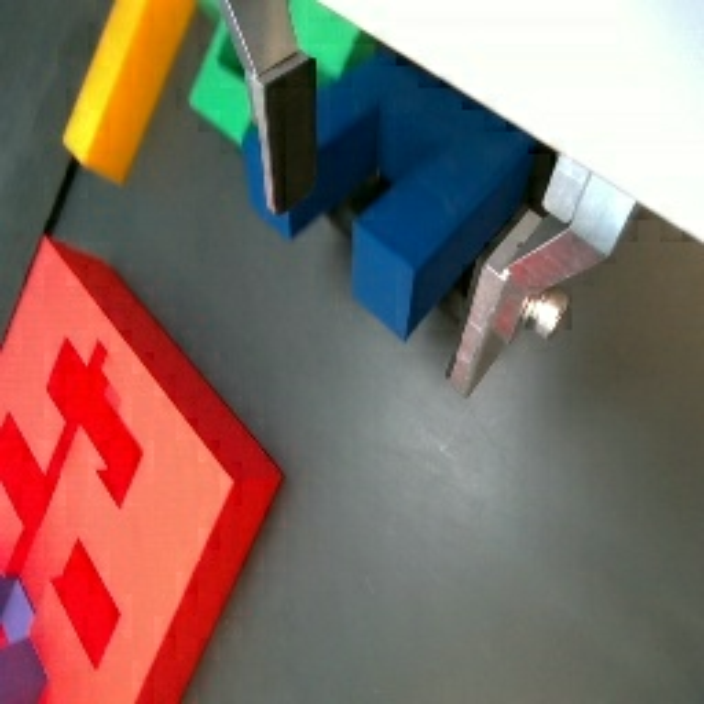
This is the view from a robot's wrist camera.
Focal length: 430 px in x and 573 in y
| pixel x=312, y=592 z-depth (centimetres) | 26.3 |
| pixel x=507, y=270 ↔ pixel x=312, y=592 distance (centimetres) | 20.9 |
| pixel x=622, y=411 distance to camera (centimetres) | 20.5 |
| pixel x=180, y=422 depth estimate (centimetres) | 25.1 |
| depth of pixel x=37, y=152 (centimetres) | 39.4 |
| distance between pixel x=37, y=152 and pixel x=666, y=496 (centimetres) | 51.1 |
| nearer to lens (pixel x=666, y=496 / pixel x=507, y=270) | pixel x=507, y=270 |
